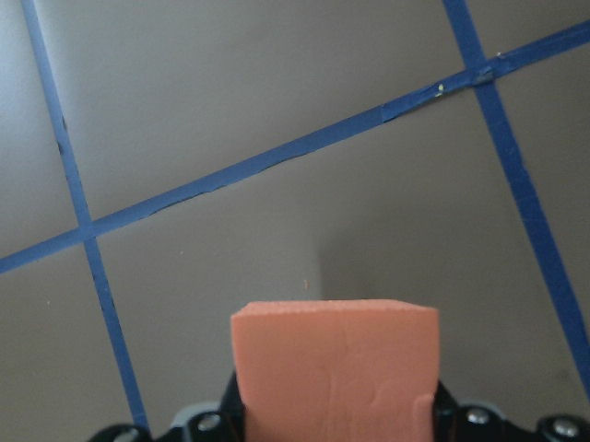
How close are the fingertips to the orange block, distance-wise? 37 millimeters
